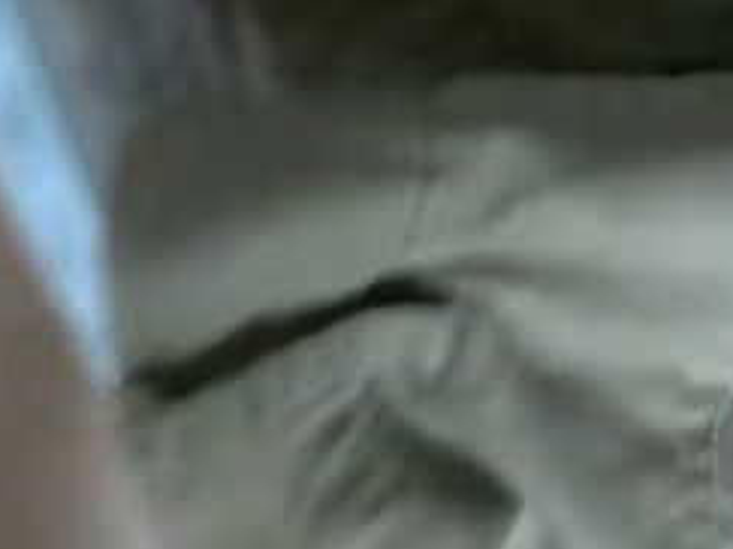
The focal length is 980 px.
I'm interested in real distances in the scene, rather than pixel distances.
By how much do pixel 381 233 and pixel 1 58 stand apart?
7.1cm

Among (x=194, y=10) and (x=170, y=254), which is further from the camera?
(x=194, y=10)

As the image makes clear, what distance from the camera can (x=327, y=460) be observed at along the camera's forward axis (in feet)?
0.497

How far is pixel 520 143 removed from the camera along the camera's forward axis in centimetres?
13.4

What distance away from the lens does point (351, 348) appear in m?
0.146

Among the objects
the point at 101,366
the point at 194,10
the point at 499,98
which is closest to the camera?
the point at 499,98

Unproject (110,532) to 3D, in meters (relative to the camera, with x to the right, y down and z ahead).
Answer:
(-0.055, 0.055, 0.211)

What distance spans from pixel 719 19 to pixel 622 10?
0.79 inches

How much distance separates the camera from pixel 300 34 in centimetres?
16.8

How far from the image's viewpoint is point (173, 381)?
0.481ft

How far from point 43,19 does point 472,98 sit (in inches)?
2.83

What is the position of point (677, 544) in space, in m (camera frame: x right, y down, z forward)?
(0.053, 0.046, 0.166)

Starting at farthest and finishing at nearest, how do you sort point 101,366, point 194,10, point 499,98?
point 101,366 > point 194,10 > point 499,98

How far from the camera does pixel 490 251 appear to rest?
0.140 m

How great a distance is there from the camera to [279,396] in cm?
14.7

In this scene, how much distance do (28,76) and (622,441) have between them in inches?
4.48

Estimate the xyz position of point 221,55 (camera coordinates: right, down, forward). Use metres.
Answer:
(-0.025, -0.037, 0.168)

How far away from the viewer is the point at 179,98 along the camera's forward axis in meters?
0.170

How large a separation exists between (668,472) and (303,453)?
0.061 m

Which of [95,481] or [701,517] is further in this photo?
[95,481]

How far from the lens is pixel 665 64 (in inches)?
7.31

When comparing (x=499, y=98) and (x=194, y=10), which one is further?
(x=194, y=10)

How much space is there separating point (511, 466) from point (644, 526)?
0.088 feet
